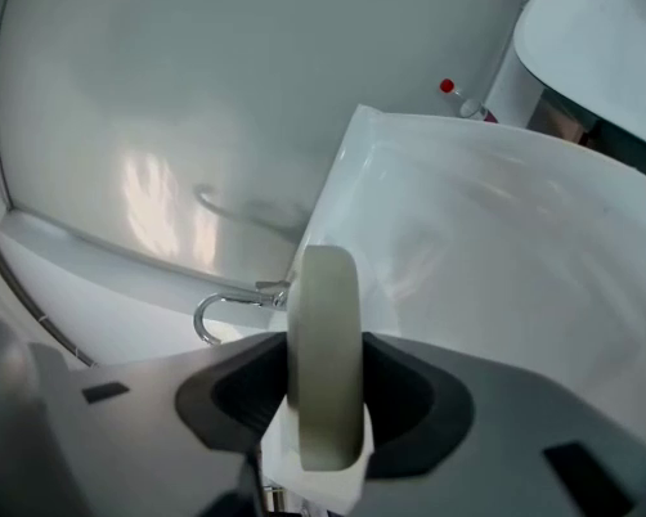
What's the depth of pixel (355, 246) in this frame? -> approx. 36.2 cm
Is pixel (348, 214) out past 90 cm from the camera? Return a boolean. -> false
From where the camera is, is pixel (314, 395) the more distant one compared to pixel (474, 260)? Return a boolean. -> false
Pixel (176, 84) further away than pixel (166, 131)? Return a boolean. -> false
